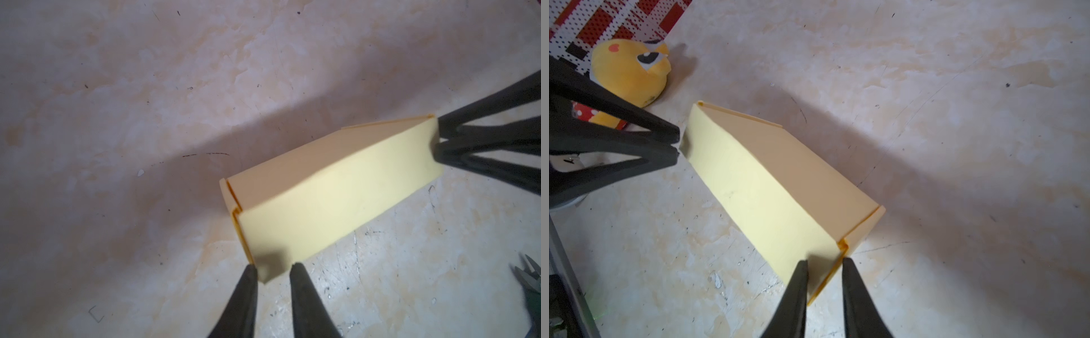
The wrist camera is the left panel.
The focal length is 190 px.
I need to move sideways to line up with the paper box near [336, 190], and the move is 3.7 centimetres right.
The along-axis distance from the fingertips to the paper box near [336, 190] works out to 3.0 centimetres.
